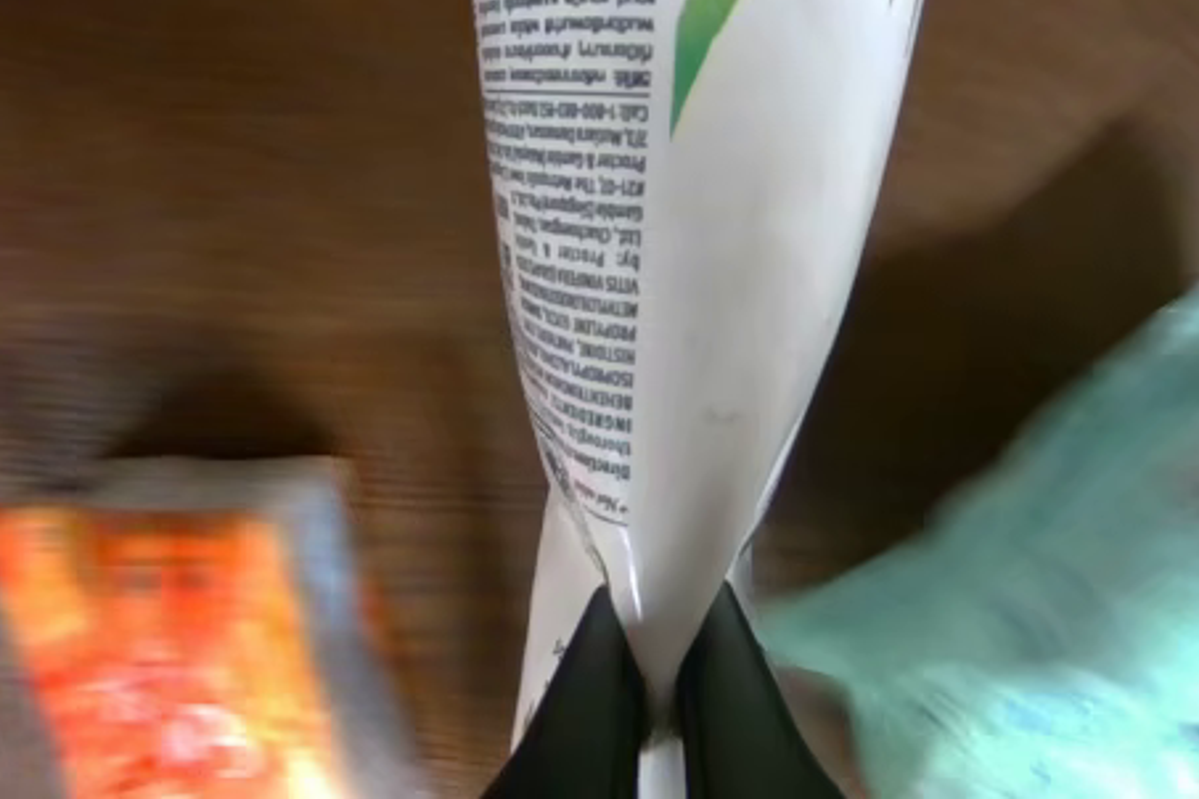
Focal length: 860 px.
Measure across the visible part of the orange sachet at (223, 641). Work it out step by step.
True size ~ 5.4 cm
Opposite edges: (29, 692), (362, 605)
Size in pixels = sqrt((362 - 29)**2 + (692 - 605)**2) = 344 px
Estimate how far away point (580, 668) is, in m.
0.074
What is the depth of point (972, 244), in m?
0.126
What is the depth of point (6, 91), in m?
0.133
